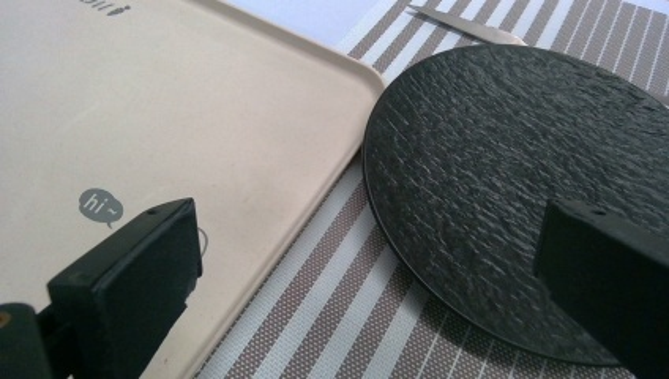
Prompt: Which of the two, the surface at column 300, row 182 or the surface at column 18, row 67, is further from the camera?
Response: It would be the surface at column 18, row 67.

Prompt: Order the surface at column 330, row 51 and the surface at column 256, row 253 by distance to the camera: which is closest?
Response: Closer: the surface at column 256, row 253

Prompt: I'm wondering how far the surface at column 256, row 253 is from the surface at column 330, row 51. Report lengths in cm. Round it.
Response: About 16 centimeters apart.

Prompt: Camera-to-surface at column 112, row 193 range, in cm? Round it.
Response: Roughly 21 centimeters.

